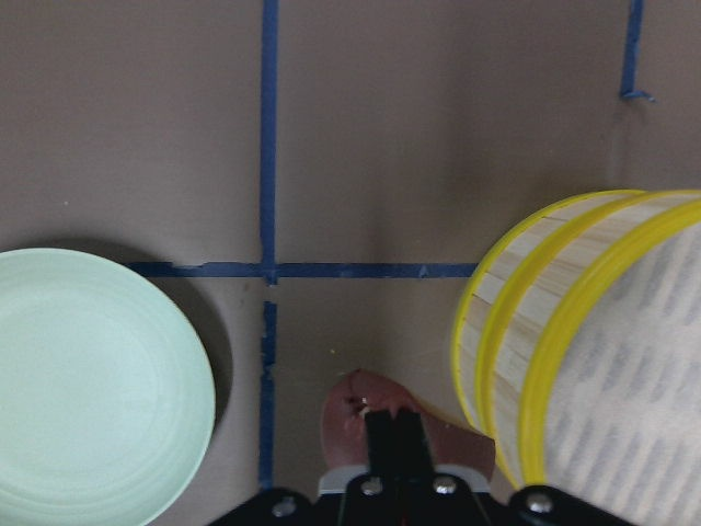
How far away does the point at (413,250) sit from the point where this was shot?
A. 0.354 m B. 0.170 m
A.
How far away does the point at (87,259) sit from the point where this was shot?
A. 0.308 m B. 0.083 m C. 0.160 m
A.
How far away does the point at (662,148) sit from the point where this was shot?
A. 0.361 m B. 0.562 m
A.
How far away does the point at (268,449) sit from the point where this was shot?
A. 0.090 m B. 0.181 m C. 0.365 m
C.
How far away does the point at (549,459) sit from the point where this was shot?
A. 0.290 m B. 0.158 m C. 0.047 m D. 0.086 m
A.
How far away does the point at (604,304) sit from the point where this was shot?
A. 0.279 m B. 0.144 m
A.
